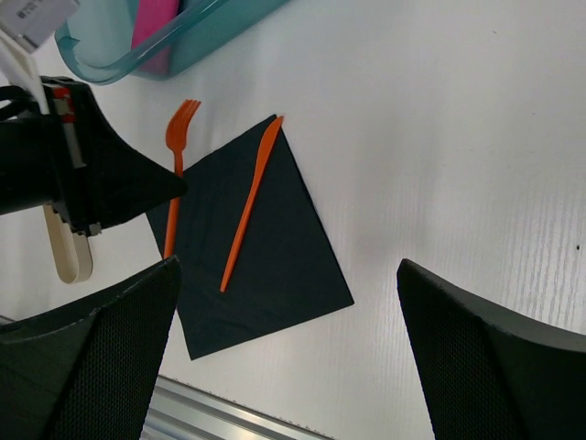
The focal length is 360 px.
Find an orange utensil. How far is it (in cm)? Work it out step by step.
Pixel: (271, 132)
Edge pixels: (221, 280), (275, 119)
Size in pixels = sqrt((275 - 221)^2 + (280 - 119)^2) = 170 px
Real size ≈ 17.5 cm
Distance = focal length * real size / size in pixels = 360 * 17.5 / 170 = 37.1 cm
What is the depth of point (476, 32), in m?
0.279
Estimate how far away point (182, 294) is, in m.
0.404
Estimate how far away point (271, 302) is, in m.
0.356
